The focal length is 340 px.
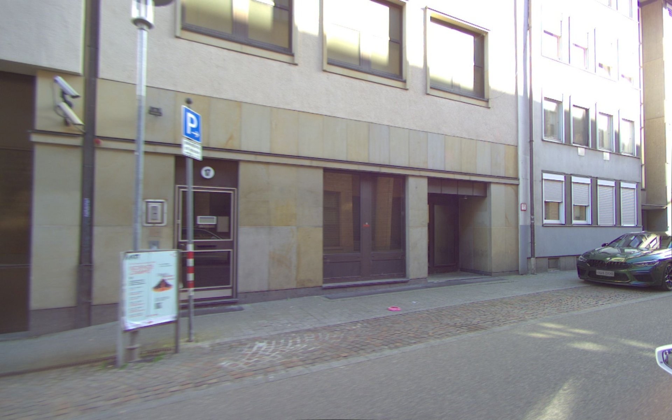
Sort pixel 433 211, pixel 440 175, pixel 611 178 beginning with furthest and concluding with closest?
pixel 611 178 → pixel 433 211 → pixel 440 175

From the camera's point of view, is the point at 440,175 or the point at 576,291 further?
the point at 440,175

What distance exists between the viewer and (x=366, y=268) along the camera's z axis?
8369 mm

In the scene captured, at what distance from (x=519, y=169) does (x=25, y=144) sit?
12.0m

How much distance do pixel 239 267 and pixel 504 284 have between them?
6517mm

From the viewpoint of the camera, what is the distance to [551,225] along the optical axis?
11.5m

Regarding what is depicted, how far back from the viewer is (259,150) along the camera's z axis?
23.2 feet

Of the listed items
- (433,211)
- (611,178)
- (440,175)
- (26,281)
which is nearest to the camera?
(26,281)

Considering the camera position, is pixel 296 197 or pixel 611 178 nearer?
pixel 296 197

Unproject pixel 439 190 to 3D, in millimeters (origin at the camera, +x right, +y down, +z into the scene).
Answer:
(2803, -576, 9534)

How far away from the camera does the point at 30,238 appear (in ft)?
17.7

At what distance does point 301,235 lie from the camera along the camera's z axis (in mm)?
7479

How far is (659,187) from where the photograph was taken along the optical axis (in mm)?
15378

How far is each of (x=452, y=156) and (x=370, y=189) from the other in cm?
257

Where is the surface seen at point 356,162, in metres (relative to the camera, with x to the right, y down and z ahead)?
(0.41, -1.14, 8.10)

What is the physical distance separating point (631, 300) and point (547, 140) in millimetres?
6316

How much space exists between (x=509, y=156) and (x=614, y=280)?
4.21 m

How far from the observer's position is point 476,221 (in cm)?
1059

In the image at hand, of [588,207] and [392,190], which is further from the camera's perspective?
[588,207]

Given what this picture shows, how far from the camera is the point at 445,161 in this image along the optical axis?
9430mm

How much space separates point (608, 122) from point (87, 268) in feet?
55.6

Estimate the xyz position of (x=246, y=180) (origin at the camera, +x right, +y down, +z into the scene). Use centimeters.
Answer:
(-186, -62, 696)

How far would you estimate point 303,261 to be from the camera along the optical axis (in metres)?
7.49
